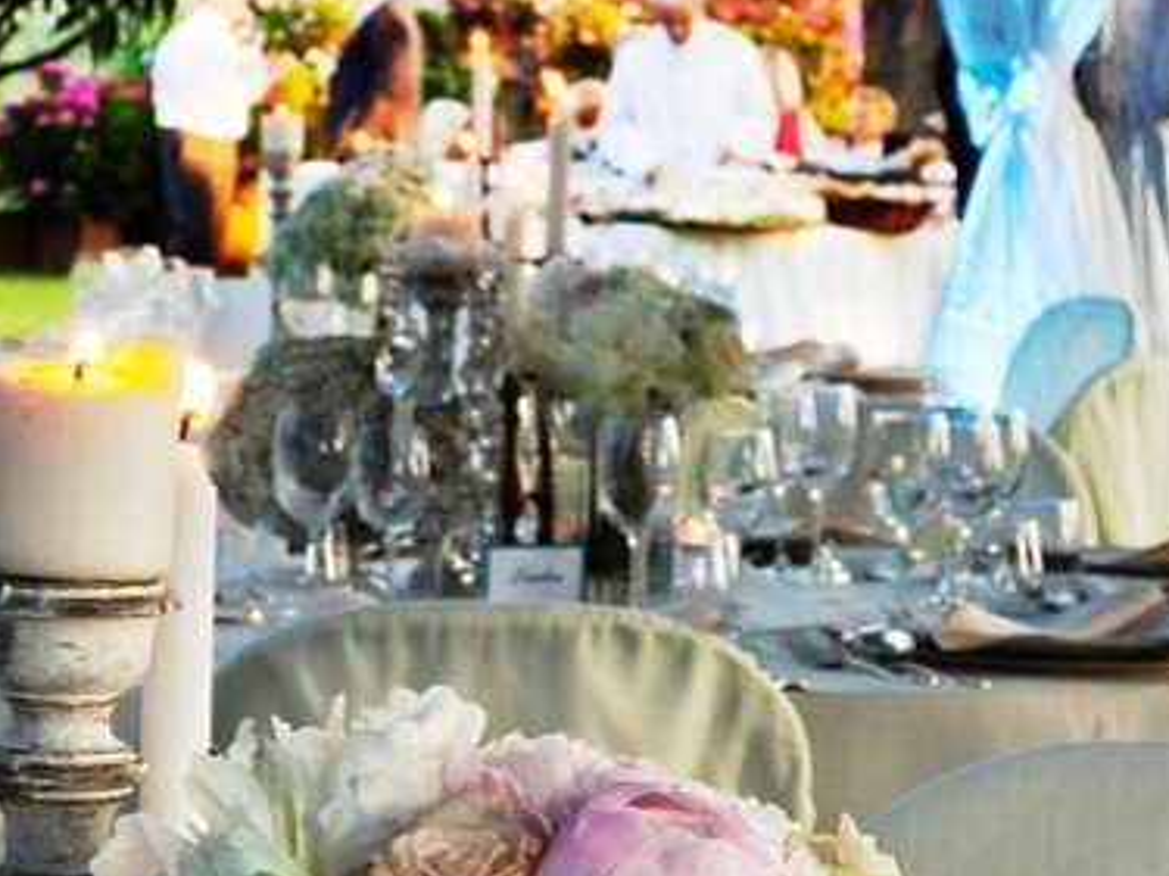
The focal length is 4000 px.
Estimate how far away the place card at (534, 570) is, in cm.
404.7
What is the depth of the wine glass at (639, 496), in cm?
417.2
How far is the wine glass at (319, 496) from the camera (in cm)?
384.8
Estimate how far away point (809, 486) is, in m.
4.457
